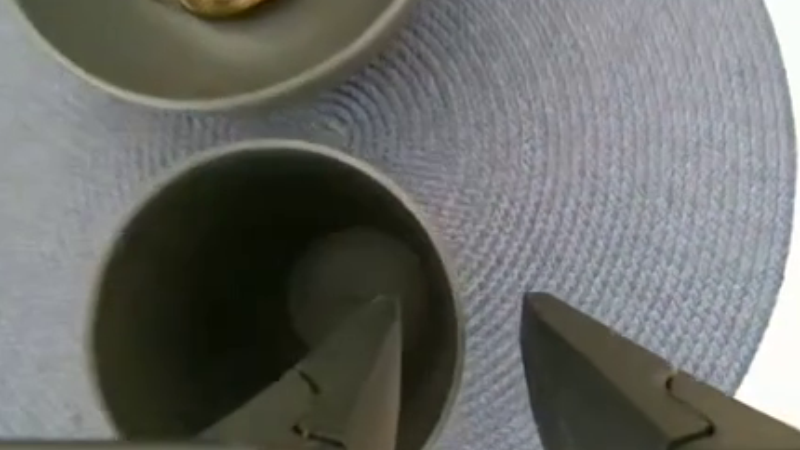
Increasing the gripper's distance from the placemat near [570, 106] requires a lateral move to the left.
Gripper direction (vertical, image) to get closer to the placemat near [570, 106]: up.
